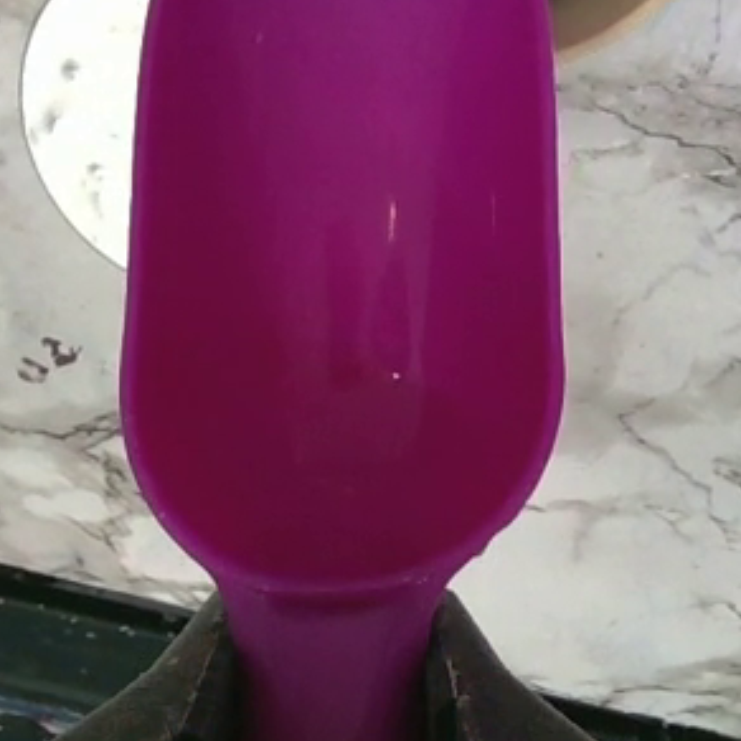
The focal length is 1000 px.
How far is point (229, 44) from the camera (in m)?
0.14
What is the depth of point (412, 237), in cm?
14.5
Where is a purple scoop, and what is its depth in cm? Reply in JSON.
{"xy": [343, 354], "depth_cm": 14.4}
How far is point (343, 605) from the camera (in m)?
0.12
